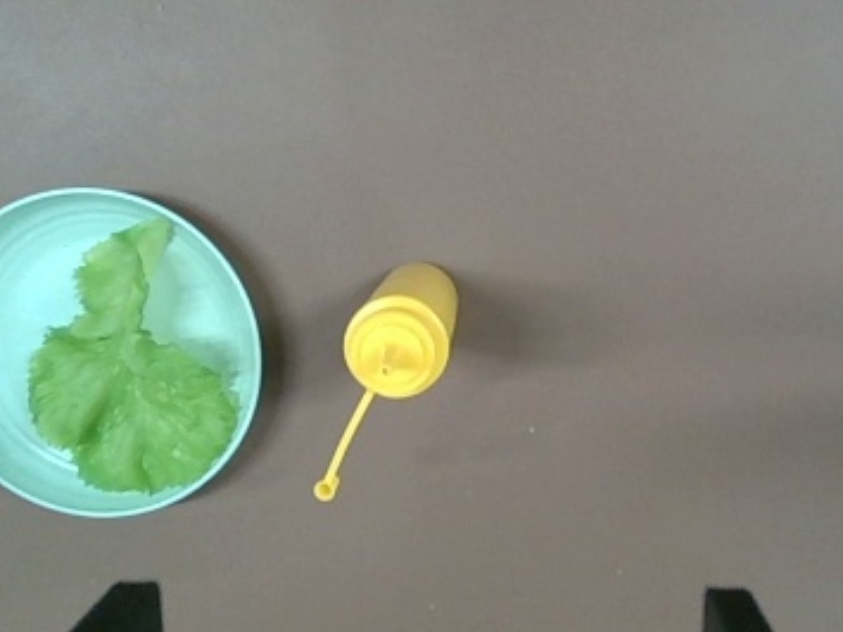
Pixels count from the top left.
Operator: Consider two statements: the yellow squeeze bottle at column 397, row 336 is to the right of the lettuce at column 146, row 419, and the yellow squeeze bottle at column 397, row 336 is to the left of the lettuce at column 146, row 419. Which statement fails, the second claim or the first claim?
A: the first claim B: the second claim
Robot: B
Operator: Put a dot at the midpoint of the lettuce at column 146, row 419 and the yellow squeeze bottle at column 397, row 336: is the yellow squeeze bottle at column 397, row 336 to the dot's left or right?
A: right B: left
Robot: A
